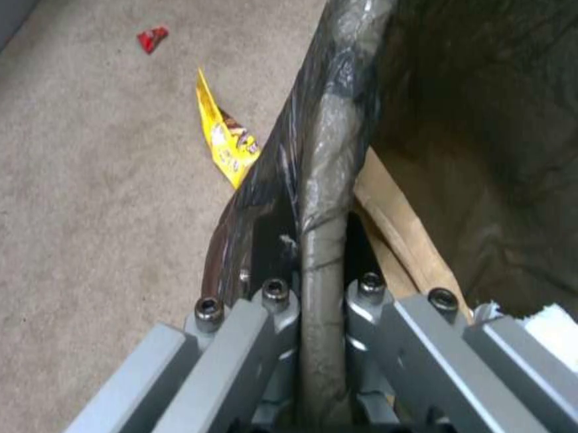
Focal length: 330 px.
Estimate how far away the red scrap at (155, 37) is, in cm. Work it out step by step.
Real size ≈ 6.5 cm
Opposite edges: (141, 45), (168, 32)
Apparent size = √((168 − 141)² + (45 − 32)²) = 30 px
Depth = focal length × real size ÷ apparent size = 330 × 6.5 ÷ 30 = 71.5 cm
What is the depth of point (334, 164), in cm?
9.4
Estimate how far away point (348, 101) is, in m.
0.096
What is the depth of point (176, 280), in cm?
43.6
